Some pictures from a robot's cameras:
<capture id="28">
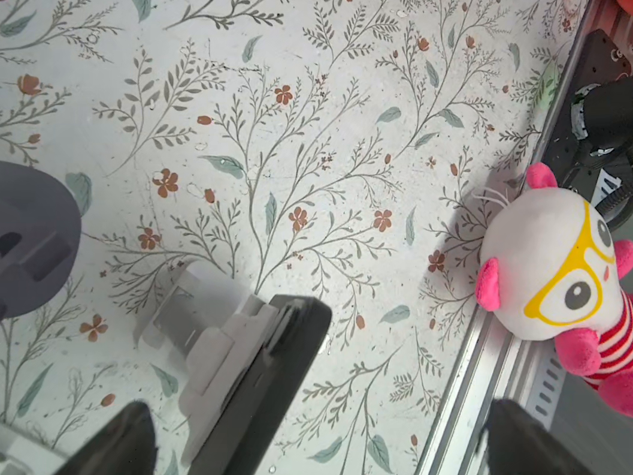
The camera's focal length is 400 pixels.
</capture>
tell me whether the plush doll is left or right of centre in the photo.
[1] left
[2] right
2
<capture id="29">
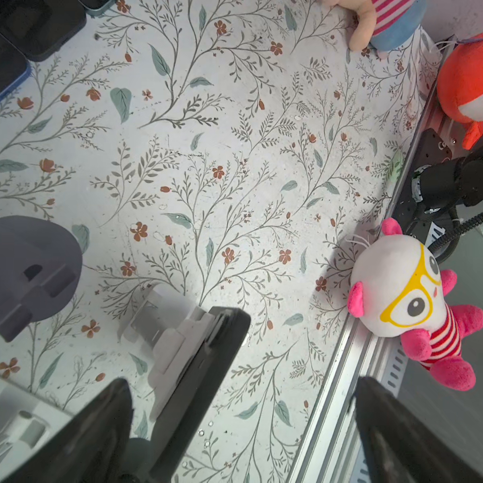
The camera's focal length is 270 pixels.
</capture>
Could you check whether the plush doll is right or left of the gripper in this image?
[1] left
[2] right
2
